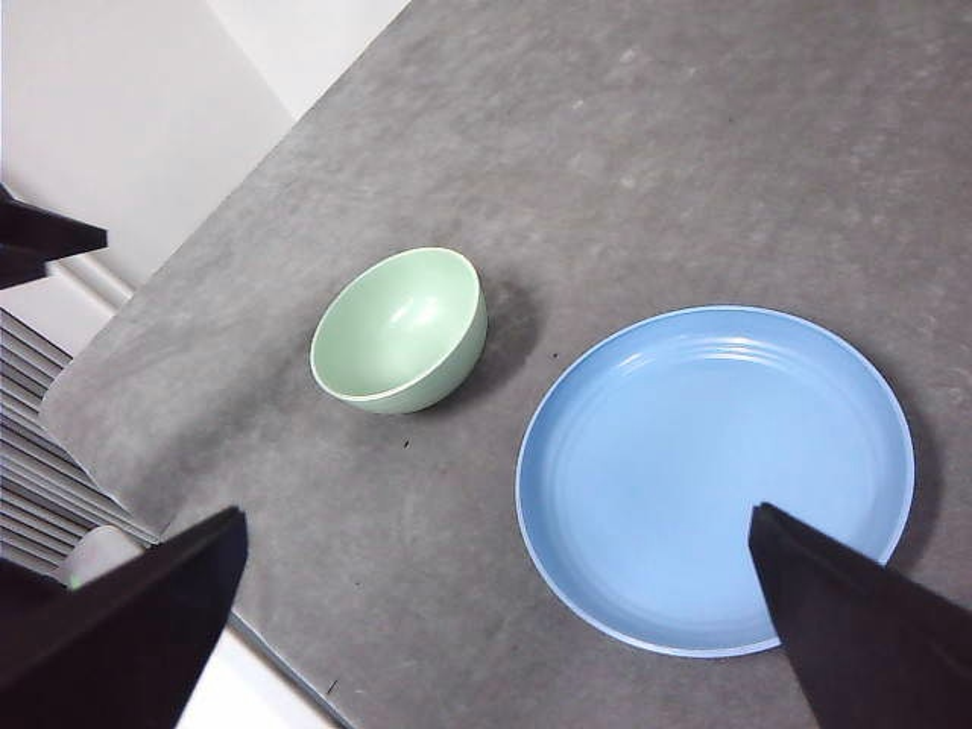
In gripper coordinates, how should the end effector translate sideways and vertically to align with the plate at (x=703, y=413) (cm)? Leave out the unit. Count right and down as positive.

(11.8, 9.8)

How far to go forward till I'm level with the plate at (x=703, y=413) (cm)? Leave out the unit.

25.2

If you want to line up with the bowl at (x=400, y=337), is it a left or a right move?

left

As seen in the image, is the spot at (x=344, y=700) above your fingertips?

no

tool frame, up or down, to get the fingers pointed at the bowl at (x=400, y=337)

down

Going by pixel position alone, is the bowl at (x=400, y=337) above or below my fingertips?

above

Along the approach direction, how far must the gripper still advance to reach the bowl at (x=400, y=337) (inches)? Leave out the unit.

16.1

